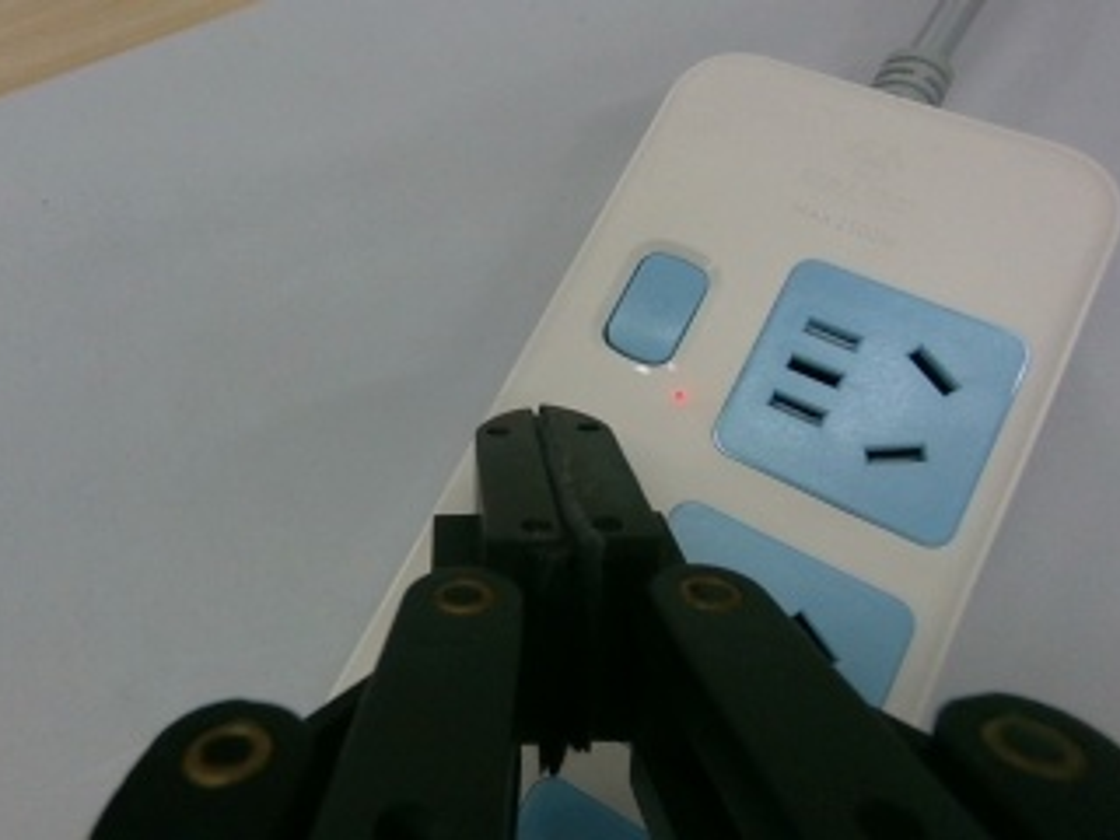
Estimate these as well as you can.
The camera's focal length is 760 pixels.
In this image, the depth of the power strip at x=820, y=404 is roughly 10.8 centimetres.
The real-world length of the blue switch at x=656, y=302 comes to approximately 1.8 centimetres.
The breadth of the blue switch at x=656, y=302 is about 1.1 centimetres.
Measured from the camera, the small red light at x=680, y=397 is 11.2 centimetres away.
